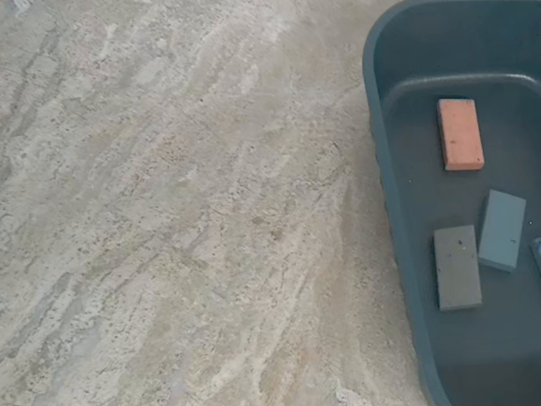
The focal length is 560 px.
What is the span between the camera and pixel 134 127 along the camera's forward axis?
0.362 metres

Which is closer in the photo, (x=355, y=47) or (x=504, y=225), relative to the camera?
(x=504, y=225)

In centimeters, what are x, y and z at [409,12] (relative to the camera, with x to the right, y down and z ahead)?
(7.9, -10.3, 31.4)

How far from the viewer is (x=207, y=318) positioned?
319 mm

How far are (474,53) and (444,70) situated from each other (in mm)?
22

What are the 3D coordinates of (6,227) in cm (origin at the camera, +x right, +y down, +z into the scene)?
(-12.5, 1.1, 34.3)

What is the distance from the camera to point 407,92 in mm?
360

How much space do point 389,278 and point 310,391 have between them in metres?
0.072

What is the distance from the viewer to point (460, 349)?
300 millimetres

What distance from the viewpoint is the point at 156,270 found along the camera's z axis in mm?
331

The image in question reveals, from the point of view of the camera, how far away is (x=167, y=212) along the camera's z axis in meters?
0.342

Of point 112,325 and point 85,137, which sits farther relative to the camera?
point 85,137

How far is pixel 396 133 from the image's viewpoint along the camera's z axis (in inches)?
13.77

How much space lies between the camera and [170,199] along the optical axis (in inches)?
13.59

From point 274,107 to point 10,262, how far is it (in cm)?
15.4

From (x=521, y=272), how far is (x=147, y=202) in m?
0.217

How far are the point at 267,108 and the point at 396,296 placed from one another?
0.441 ft

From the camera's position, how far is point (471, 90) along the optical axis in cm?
36.1

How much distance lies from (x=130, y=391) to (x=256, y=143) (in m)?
0.140

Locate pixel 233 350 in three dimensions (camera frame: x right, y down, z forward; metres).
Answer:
(-0.015, 0.072, 0.313)
